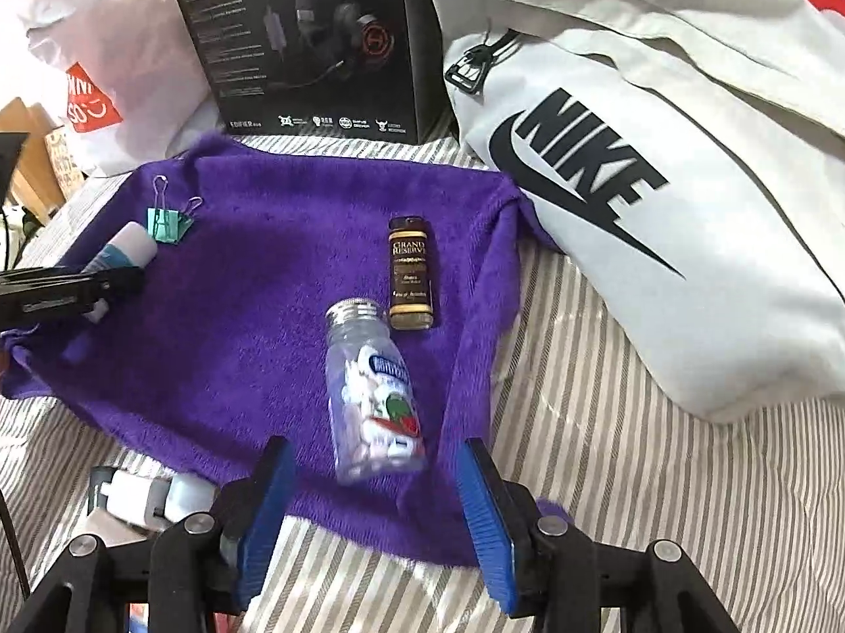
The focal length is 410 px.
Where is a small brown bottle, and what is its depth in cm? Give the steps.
Location: (411, 275)
Edges: (390, 274), (431, 274)
Size in the image = 431 - 390 = 41 px
Actual size: about 2.3 cm
Distance from the camera = focal length * actual size / size in the image = 410 * 2.3 / 41 = 23.0 cm
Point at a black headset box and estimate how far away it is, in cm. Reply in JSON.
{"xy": [302, 22], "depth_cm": 23.6}
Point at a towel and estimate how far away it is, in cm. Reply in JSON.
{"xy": [269, 265], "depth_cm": 25.4}
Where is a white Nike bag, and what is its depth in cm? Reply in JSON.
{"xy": [664, 160], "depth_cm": 12.5}
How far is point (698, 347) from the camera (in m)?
0.139
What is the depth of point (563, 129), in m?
0.168
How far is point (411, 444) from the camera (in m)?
0.159
